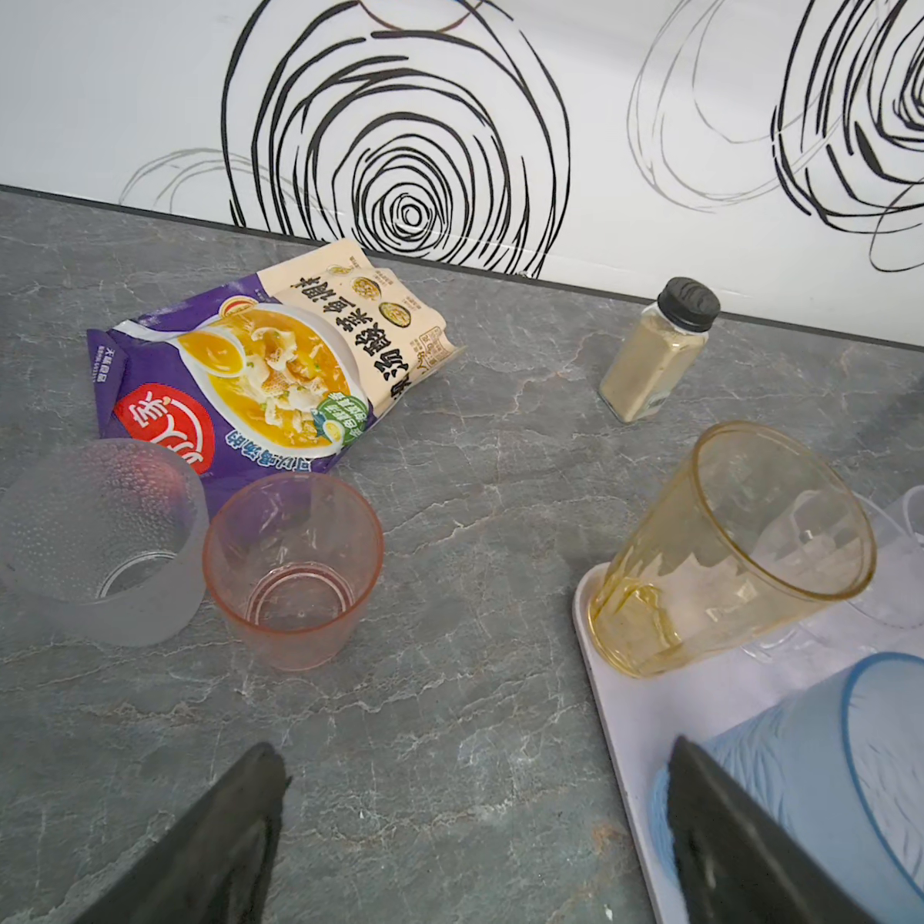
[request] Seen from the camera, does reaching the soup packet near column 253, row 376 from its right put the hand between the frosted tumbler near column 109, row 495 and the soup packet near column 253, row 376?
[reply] no
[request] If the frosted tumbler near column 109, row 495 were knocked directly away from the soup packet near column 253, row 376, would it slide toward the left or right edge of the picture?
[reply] left
